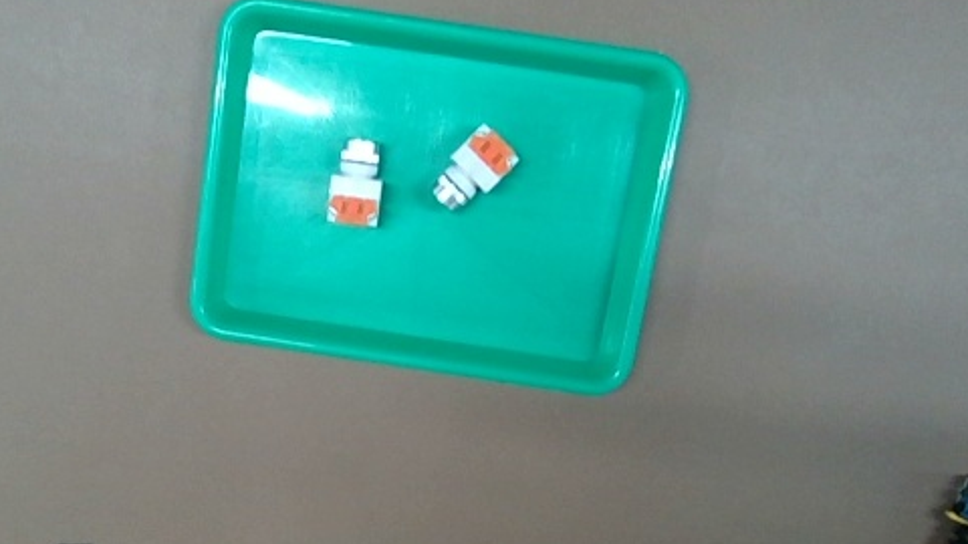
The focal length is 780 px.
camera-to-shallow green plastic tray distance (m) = 0.605
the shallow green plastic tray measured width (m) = 0.334
